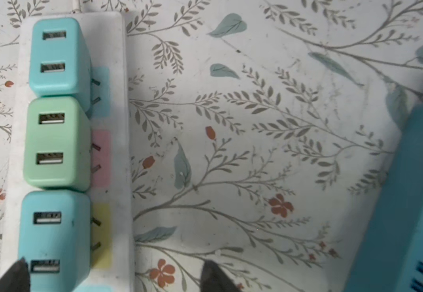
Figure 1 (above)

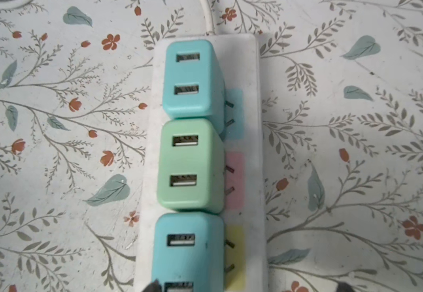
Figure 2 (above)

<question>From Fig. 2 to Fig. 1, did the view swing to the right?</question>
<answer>yes</answer>
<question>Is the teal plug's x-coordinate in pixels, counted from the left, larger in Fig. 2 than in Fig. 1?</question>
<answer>yes</answer>
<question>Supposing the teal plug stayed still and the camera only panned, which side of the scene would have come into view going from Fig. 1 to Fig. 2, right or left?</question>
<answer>left</answer>
